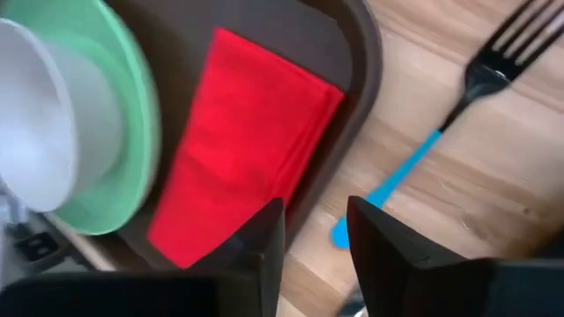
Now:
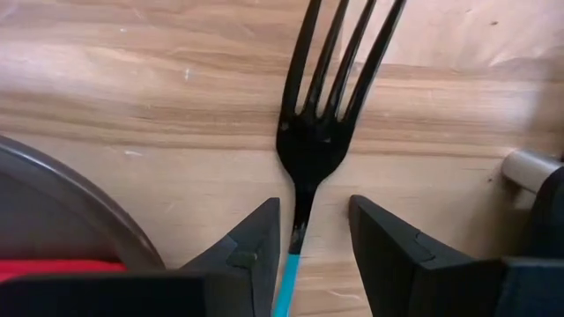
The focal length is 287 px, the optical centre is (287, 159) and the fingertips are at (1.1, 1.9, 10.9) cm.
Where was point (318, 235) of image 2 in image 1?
[457, 136]
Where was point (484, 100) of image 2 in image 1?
out of view
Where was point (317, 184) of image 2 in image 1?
[475, 96]
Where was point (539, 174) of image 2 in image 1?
out of view
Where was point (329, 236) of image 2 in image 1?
[463, 140]
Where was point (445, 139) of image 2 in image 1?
out of view
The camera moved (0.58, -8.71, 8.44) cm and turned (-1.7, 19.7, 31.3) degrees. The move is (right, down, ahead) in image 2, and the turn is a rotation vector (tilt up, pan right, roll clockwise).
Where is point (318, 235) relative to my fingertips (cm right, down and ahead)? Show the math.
Same point in image 1: (457, 136)
Lens distortion: small
Corrected for the turn = (457, 136) rotated by (1.7, -19.7, -31.3) degrees = (314, 79)
Disparity in y = 79 - 235 = -156 px
Pixels from centre = 79 - 159 = -80 px
Depth = (focal length * move down - pixels from centre * move ahead) / disparity = (287 * (-8.71) - (-80) * 8.44) / (-156) = (-2499.77 - (-675.2)) / (-156) = -1824.57 / (-156) = 11.7 cm
Right of the camera = (x - centre x) * depth / focal length = (318 - 287) * 11.7 / 287 = 1.3 cm
Down from the camera = (y - centre y) * depth / focal length = (235 - 159) * 11.7 / 287 = 3.1 cm
From the fingertips = (right, down, depth) - fingertips = (1.3, 3.1, 11.7) - (1.1, 1.9, 10.9) = (0.2, 1.2, 0.8) cm
Would the fingertips close on that exact spot? maybe
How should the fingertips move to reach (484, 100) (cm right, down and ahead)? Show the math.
Same point in image 1: out of view, so can't triangulate
Estimated depth ≈ 9.8 cm
Right of the camera = (x - centre x) * depth / focal length = (484 - 287) * 9.8 / 287 = 6.7 cm
Down from the camera = (y - centre y) * depth / focal length = (100 - 159) * 9.8 / 287 = -2.0 cm
From the fingertips = (right, down, depth) - fingertips = (6.7, -2.0, 9.8) - (1.1, 1.9, 10.9) = (5.6, -3.9, -1.1) cm
Would the fingertips close on that exact spot? no
